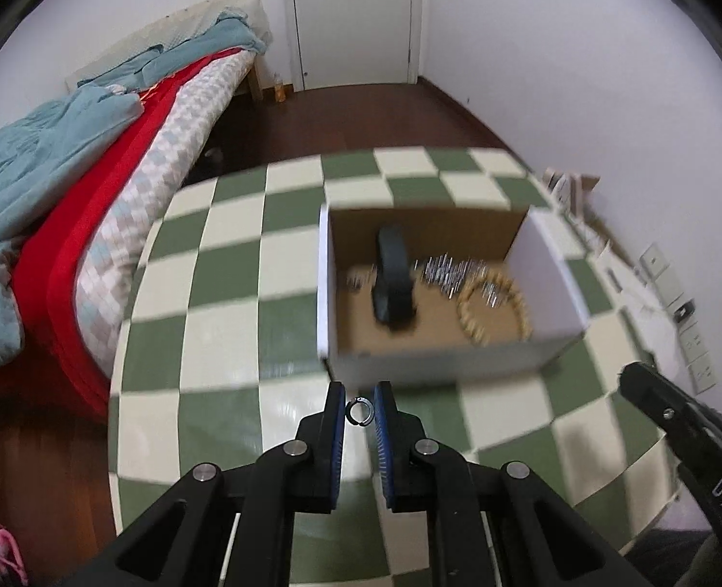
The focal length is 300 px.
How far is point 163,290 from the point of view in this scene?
0.265 m

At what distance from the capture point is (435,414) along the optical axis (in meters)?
0.200

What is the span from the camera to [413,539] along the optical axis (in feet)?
0.484

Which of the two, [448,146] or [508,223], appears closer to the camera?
[508,223]

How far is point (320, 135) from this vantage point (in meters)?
1.327

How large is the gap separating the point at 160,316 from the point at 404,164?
1.154 feet

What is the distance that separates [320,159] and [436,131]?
4.164 ft

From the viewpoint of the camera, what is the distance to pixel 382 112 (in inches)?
58.88

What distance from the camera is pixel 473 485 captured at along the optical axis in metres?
0.058

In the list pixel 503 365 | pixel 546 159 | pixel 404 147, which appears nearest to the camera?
pixel 503 365

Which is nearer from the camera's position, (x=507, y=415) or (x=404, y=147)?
(x=507, y=415)

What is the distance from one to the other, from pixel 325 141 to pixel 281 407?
1.354m

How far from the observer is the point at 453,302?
252mm

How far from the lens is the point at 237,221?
0.318 meters

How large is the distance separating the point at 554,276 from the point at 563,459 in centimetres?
14.9

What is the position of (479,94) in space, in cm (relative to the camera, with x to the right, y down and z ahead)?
(63.2, -108.5, 124.0)

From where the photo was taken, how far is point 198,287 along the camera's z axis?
0.267 metres

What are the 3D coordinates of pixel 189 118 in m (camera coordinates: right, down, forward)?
(-0.431, -0.453, 0.564)

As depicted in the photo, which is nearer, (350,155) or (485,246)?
(485,246)

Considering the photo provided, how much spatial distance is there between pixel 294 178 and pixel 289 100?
183.3cm

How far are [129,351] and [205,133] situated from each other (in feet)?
1.991

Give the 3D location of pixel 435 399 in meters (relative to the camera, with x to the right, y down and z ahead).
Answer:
(0.056, 0.078, 0.206)

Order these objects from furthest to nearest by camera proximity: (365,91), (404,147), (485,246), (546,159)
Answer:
(365,91) → (404,147) → (546,159) → (485,246)
